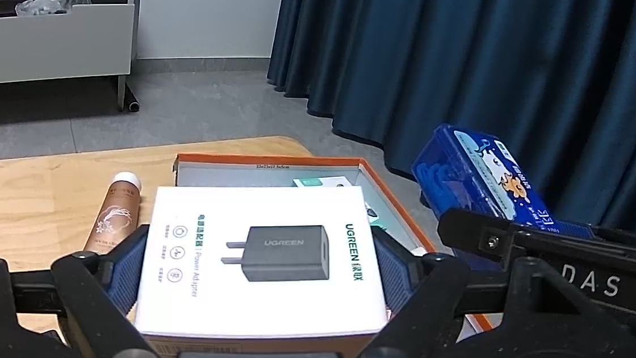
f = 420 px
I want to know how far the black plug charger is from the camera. About 121mm.
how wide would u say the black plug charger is Around 25mm, I'd say.
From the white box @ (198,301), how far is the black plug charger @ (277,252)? I get 27mm.
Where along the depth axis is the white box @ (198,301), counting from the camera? Close to 111mm.
